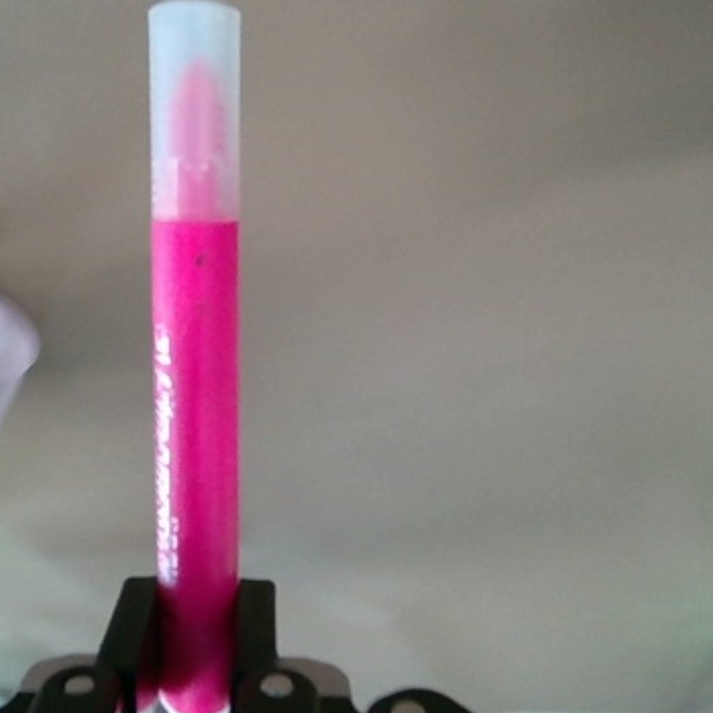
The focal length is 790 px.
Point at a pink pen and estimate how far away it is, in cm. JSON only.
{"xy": [194, 31], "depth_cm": 12.8}
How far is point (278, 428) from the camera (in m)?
0.470
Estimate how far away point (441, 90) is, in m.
0.297
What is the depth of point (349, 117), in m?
0.313
